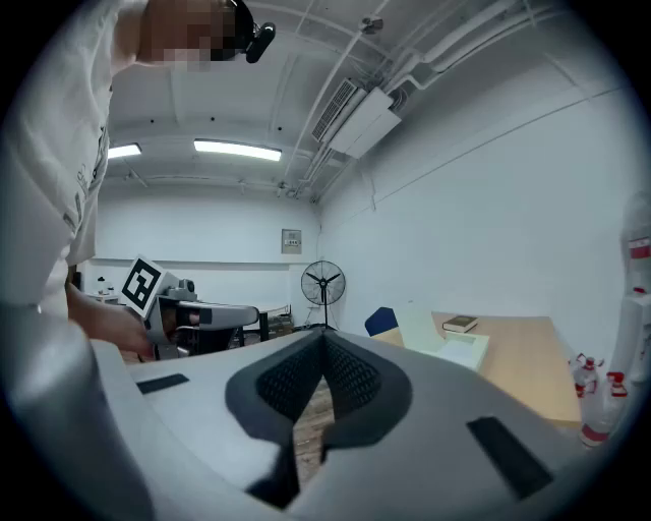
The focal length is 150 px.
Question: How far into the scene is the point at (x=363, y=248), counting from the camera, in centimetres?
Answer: 223.9 cm.

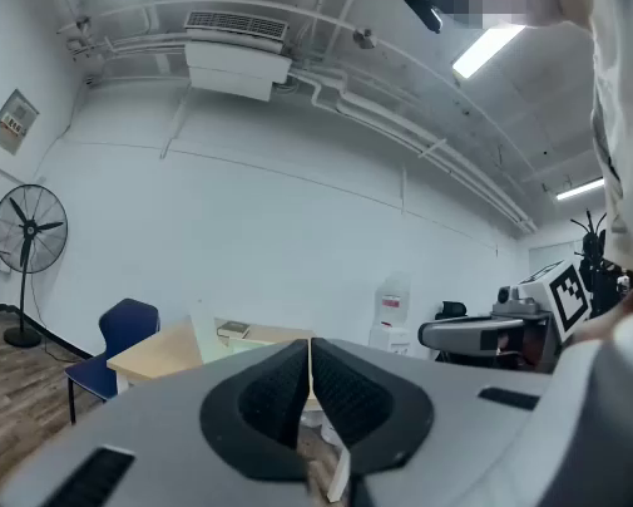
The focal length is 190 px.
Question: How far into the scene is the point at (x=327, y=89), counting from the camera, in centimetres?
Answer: 149.6 cm.

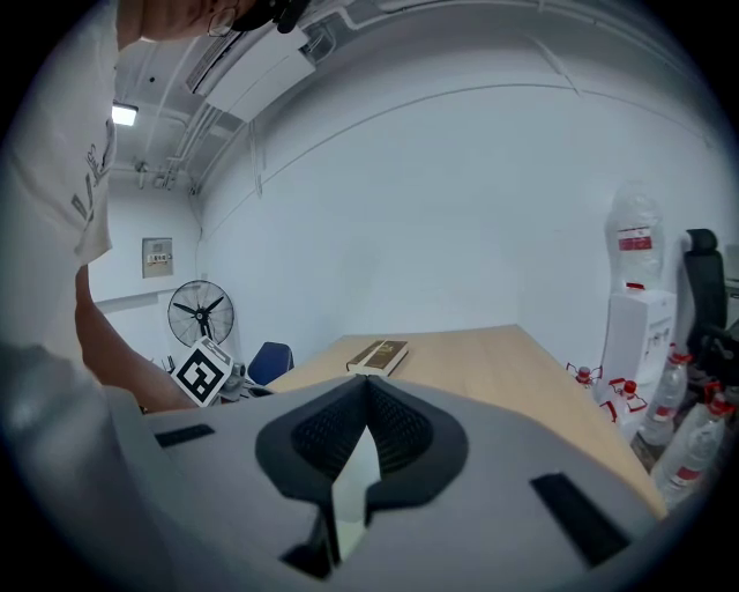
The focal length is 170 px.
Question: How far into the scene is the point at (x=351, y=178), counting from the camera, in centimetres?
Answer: 96.8 cm.

